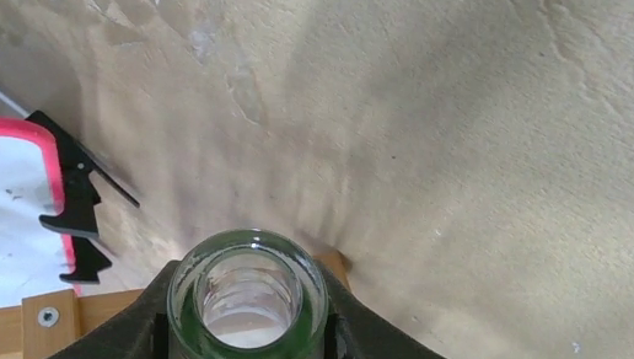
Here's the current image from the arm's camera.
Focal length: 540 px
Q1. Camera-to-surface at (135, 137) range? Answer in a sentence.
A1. I'd say 23.6 centimeters.

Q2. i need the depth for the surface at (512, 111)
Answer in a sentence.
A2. I'd say 12.8 centimeters.

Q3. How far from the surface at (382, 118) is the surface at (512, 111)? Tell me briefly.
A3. Around 3.5 centimeters.

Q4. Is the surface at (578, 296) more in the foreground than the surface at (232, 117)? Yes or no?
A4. yes

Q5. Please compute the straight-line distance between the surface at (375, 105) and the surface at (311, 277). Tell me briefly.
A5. About 5.3 centimeters apart.

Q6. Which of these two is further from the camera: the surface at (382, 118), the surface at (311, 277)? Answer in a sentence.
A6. It would be the surface at (382, 118).

